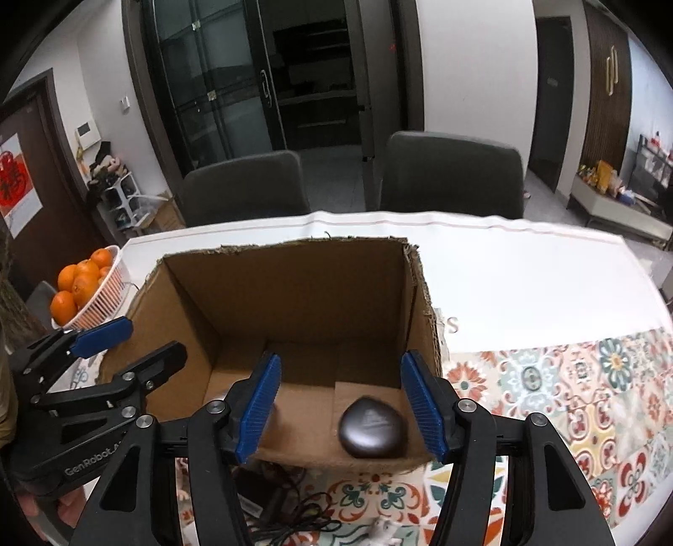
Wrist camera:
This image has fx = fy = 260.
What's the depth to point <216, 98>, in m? 1.019m.
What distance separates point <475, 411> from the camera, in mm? 70mm.
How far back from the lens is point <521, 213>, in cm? 53.7cm.
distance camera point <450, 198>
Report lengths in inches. 22.8in.
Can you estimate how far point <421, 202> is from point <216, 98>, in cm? 129.2cm.
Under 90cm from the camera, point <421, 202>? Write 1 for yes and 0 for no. 1
